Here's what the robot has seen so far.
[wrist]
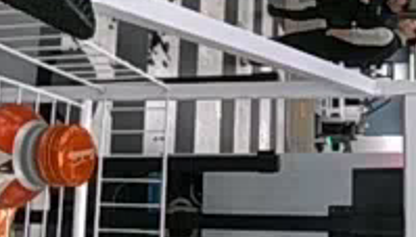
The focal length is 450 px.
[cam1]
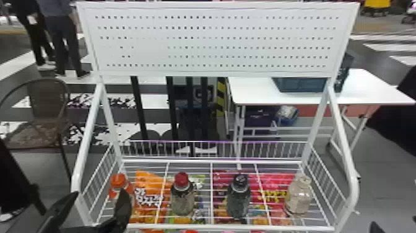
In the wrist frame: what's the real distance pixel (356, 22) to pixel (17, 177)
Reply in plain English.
Close to 16.7 feet.

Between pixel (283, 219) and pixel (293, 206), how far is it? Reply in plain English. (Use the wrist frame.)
Estimated: 2.6 feet.

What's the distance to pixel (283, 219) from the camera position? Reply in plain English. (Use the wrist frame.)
It's 4.4 feet away.

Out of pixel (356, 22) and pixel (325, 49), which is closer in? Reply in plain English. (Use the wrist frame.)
Pixel (325, 49) sits closer.

